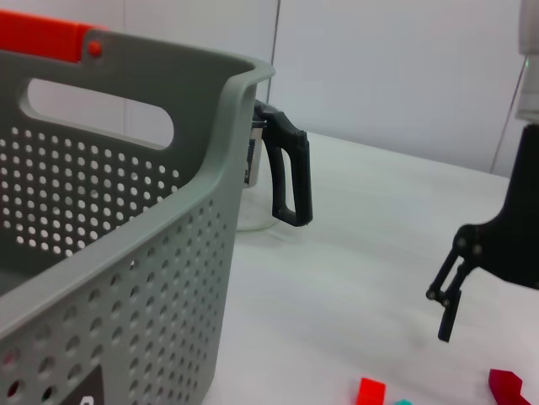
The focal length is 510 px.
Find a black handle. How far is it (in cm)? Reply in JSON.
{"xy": [280, 134], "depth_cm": 46.3}
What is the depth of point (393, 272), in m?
0.473
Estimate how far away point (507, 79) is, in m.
0.762
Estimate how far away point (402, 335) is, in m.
0.389
